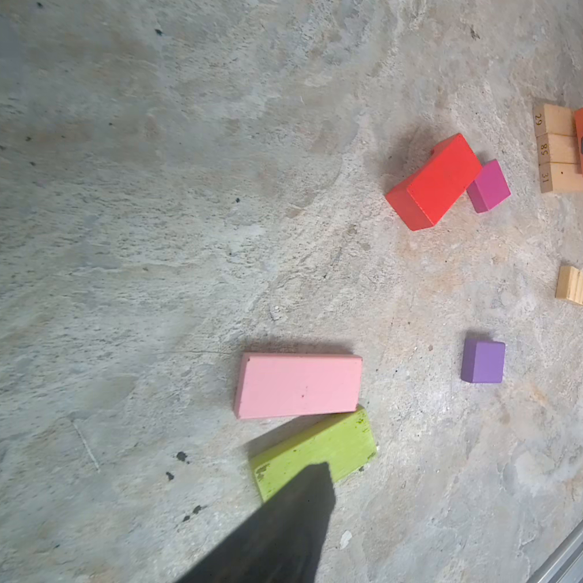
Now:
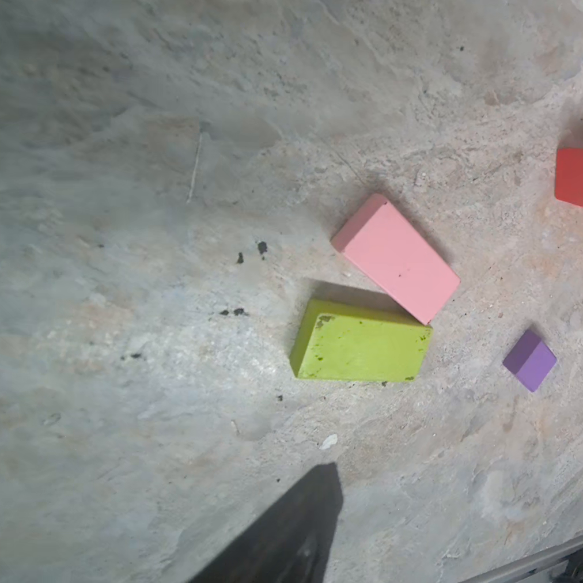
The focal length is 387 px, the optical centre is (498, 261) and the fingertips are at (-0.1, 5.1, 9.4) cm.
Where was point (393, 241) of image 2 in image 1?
[279, 376]
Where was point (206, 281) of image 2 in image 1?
[155, 509]
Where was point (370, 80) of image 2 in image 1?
[177, 284]
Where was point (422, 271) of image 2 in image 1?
[321, 377]
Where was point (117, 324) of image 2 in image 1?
out of view
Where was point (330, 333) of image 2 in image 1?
[274, 476]
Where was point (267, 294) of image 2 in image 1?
[210, 482]
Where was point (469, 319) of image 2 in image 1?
[402, 372]
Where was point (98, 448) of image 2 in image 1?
out of view
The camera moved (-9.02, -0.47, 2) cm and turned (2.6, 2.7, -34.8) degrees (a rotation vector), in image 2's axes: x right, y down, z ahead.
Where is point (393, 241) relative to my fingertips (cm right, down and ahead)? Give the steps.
Match in image 1: (279, 376)
Lens distortion: small
Corrected for the turn = (279, 376) rotated by (-2.6, -2.7, 34.8) degrees = (221, 241)
Parallax in x = 221 - 393 = -172 px
Pixels from centre = 221 - 498 = -277 px
Depth = (focal length * move right - pixels from centre * move ahead) / parallax = (387 * (-9.02) - (-277) * 2) / (-172) = (-3490.74 - (-554)) / (-172) = -2936.74 / (-172) = 17.1 cm
Right of the camera = (x - centre x) * depth / focal length = (393 - 498) * 17.1 / 387 = -4.6 cm
Down from the camera = (y - centre y) * depth / focal length = (241 - 261) * 17.1 / 387 = -0.9 cm
Offset = (right, down, depth) - fingertips = (-4.6, -0.9, 17.1) - (-0.1, 5.1, 9.4) = (-4.5, -6.0, 7.7) cm
Would the fingertips close on that exact spot? no
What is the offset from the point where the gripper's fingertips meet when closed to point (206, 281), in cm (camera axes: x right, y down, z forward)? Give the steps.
Match in image 1: (155, 509)
Lens distortion: small
Corrected for the turn = (155, 509) rotated by (-2.6, -2.7, 34.8) degrees = (22, 281)
Parallax in x = 22 - 206 = -184 px
Pixels from centre = 22 - 498 = -476 px
Depth = (focal length * move right - pixels from centre * move ahead) / parallax = (387 * (-9.02) - (-476) * 2) / (-184) = (-3490.74 - (-952)) / (-184) = -2538.74 / (-184) = 13.8 cm
Right of the camera = (x - centre x) * depth / focal length = (206 - 498) * 13.8 / 387 = -10.4 cm
Down from the camera = (y - centre y) * depth / focal length = (281 - 261) * 13.8 / 387 = 0.7 cm
Offset = (right, down, depth) - fingertips = (-10.4, 0.7, 13.8) - (-0.1, 5.1, 9.4) = (-10.3, -4.4, 4.4) cm
Would the fingertips close on that exact spot? no
